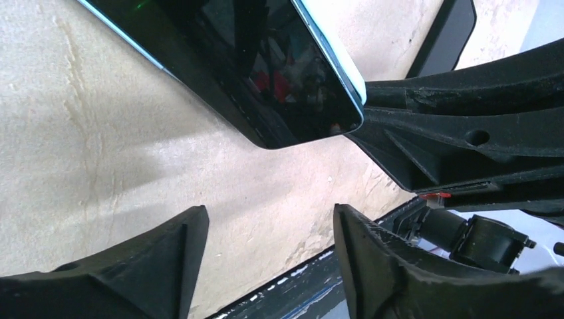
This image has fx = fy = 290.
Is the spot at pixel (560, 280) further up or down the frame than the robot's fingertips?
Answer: down
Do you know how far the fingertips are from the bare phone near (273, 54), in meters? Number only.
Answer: 0.076
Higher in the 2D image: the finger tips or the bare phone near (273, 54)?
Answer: the bare phone near (273, 54)
